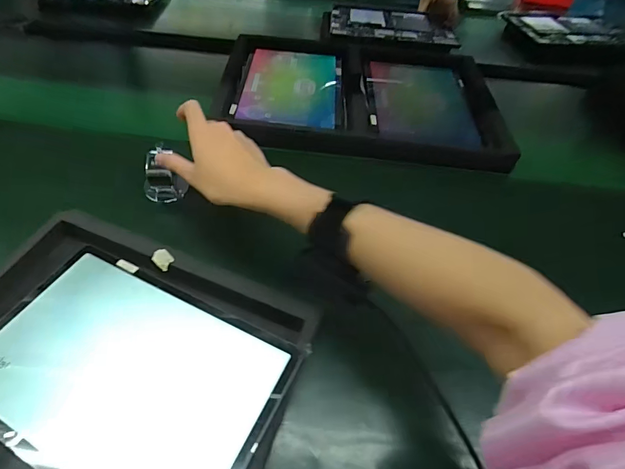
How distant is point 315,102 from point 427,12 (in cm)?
56.1

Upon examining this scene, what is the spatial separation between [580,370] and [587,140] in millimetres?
1071

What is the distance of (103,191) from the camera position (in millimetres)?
705

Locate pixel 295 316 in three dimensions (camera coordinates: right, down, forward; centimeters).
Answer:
(-1.7, 7.5, 35.0)

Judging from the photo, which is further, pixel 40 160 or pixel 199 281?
pixel 40 160

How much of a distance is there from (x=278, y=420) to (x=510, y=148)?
0.491 m

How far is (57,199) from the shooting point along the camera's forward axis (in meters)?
0.654

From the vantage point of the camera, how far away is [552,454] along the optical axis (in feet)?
0.602

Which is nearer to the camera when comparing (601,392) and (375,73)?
(601,392)

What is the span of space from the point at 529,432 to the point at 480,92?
25.61 inches

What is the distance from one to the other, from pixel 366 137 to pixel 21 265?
46.9 centimetres

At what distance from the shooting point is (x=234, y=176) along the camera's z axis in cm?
35.7

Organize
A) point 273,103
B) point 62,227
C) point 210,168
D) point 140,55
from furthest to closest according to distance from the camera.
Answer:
point 140,55, point 273,103, point 62,227, point 210,168

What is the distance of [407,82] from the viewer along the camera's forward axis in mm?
710

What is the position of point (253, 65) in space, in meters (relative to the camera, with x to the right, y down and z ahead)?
(-0.111, -0.310, 0.695)

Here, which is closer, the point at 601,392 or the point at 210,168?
the point at 601,392

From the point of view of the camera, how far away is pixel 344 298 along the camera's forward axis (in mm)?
365

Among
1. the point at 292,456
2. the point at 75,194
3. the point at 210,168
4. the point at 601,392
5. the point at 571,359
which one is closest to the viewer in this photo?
the point at 601,392

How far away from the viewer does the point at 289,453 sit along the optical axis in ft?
1.019

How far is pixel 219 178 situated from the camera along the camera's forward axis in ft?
1.178

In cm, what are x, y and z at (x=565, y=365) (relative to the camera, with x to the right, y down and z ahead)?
(12.6, 6.6, 20.7)

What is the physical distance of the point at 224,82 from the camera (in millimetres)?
614

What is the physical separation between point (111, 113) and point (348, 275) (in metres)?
1.175
